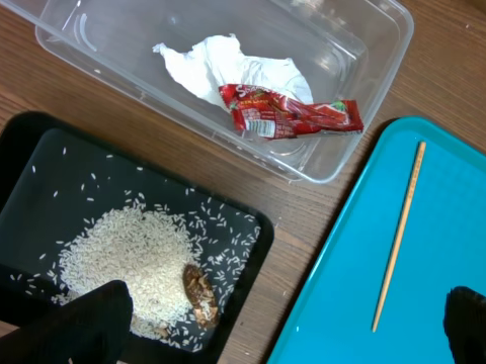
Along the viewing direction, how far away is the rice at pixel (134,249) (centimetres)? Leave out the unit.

34.7

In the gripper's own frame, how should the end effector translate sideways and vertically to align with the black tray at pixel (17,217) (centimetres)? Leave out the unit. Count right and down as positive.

[-27.3, 10.3]

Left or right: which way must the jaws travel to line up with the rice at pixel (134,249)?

left

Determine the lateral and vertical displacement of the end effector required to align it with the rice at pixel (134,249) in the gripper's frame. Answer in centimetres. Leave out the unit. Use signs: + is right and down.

[-16.5, 14.4]

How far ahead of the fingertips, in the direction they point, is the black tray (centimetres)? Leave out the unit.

20.6

